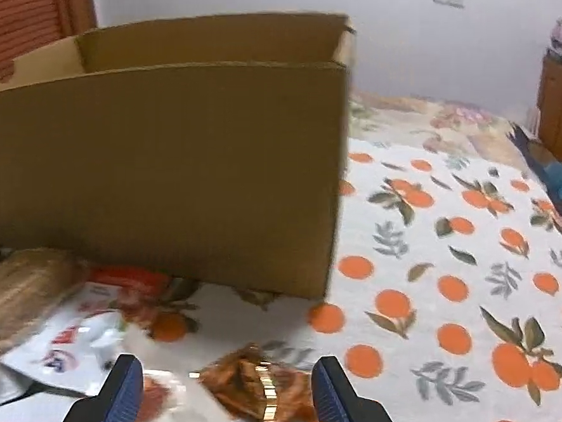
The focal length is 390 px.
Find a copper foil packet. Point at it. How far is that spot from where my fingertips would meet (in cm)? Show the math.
Where the fingertips would meet: pixel (229, 370), depth ≈ 12.9 cm
Copper foil packet: pixel (255, 387), depth ≈ 15.1 cm
Ahead = object depth − fingertip depth = 15.1 − 12.9 = 2.2 cm
Right of the fingertips ≈ 1.1 cm
Down from the fingertips ≈ 1.3 cm
Total distance = √(ahead² + right² + down²) = √(2.2² + 1.1² + 1.3²) = 2.8 cm
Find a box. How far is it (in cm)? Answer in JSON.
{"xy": [174, 146], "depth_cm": 16.8}
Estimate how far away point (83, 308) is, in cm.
20.6
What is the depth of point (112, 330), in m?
0.189
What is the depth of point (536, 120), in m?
1.523
